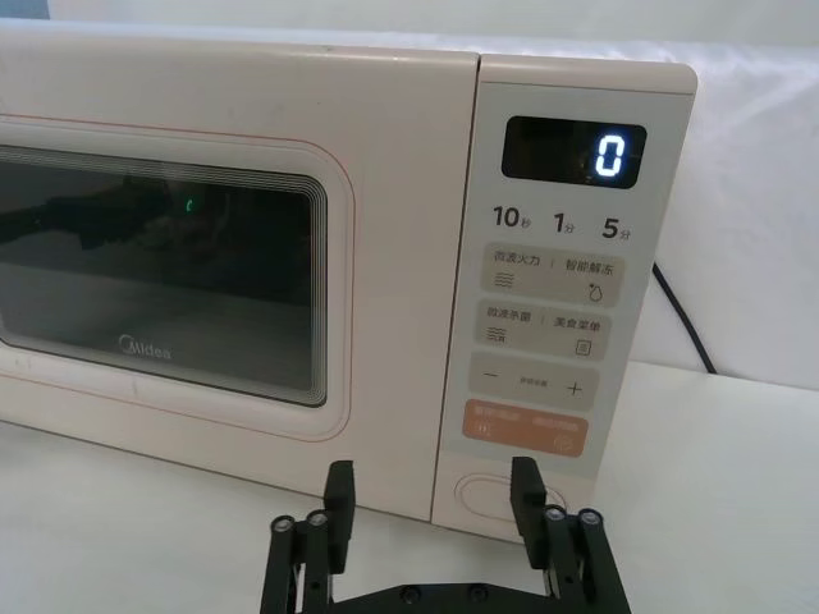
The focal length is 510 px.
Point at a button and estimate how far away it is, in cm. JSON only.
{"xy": [564, 275], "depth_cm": 21.6}
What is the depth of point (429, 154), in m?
0.211
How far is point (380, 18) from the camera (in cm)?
58.1
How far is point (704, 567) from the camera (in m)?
0.287
